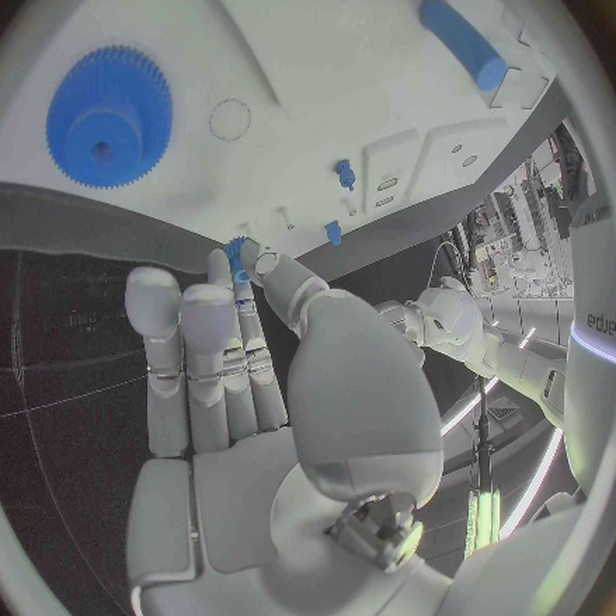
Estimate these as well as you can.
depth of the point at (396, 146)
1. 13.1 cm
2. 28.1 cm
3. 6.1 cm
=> 1.
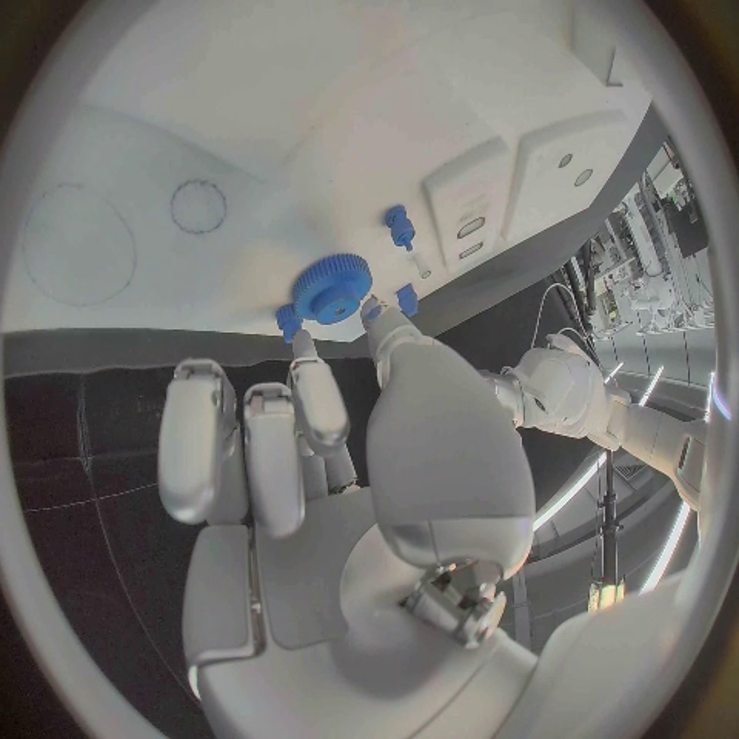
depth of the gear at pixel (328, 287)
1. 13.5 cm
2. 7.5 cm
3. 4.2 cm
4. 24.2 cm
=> 1.
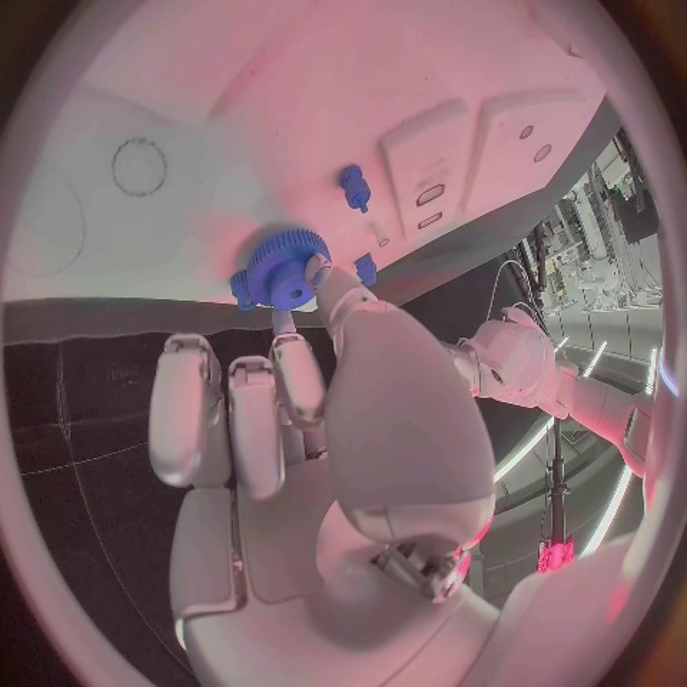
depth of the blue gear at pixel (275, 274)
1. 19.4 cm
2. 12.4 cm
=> 2.
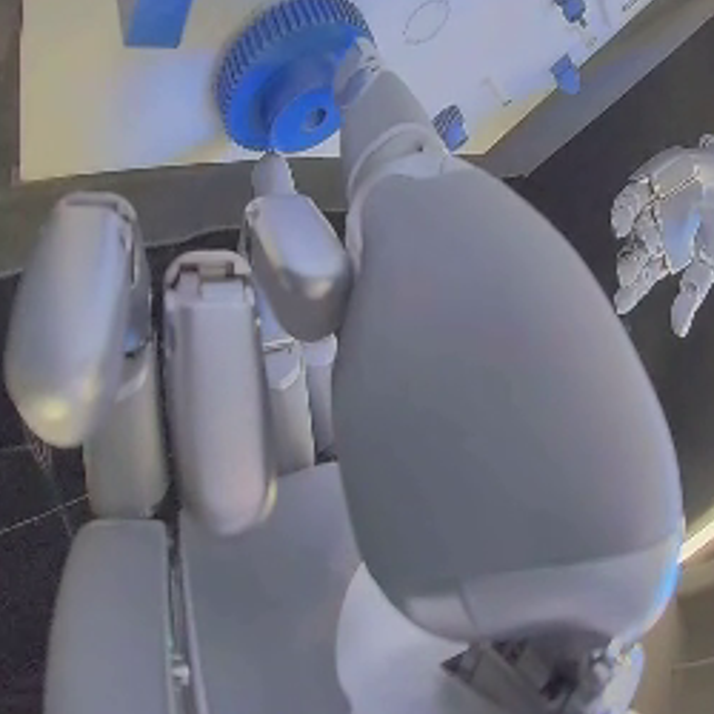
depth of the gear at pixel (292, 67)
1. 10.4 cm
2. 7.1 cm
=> 1.
